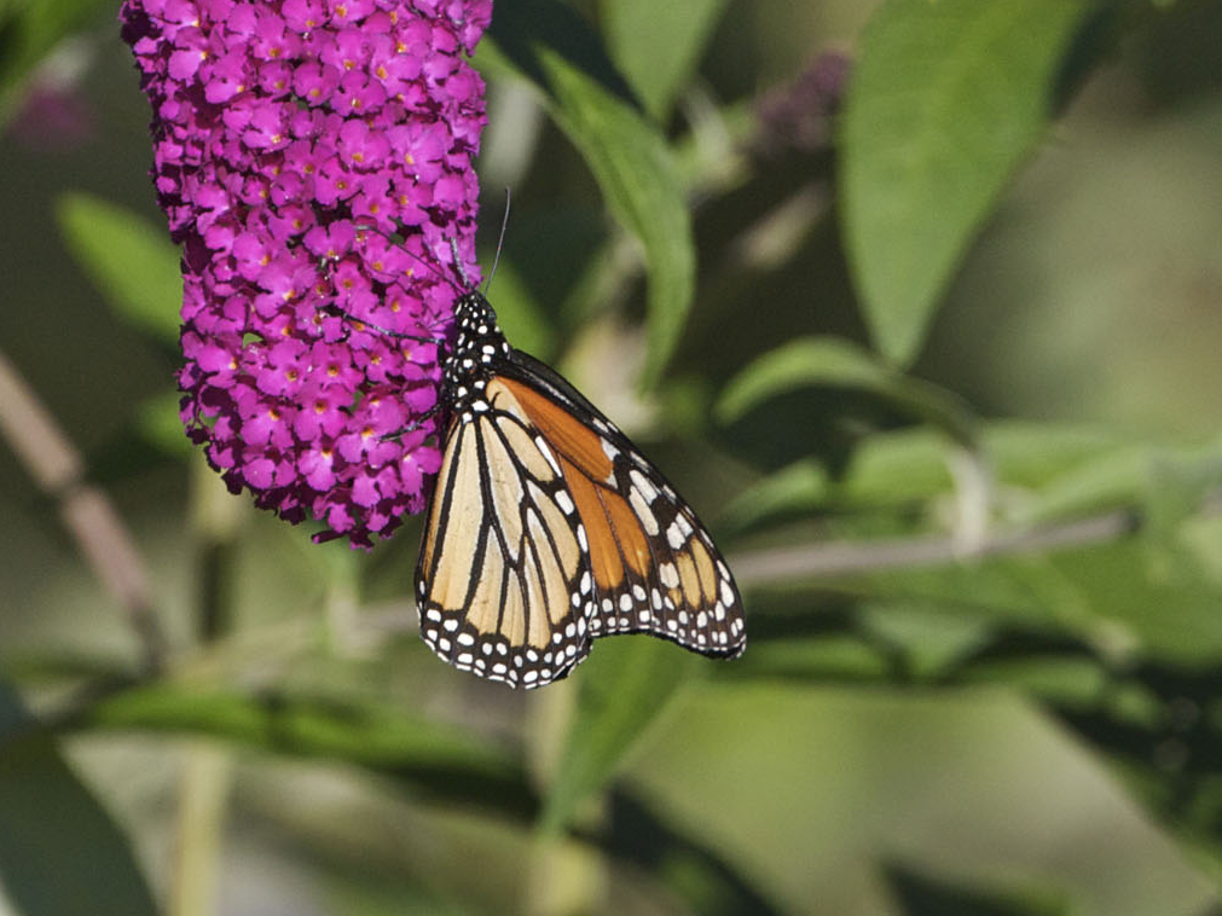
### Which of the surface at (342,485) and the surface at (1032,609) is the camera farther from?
the surface at (1032,609)

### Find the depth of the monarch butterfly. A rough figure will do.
about 48 cm

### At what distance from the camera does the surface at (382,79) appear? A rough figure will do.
about 37 cm

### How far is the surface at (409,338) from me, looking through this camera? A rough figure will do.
about 38 cm

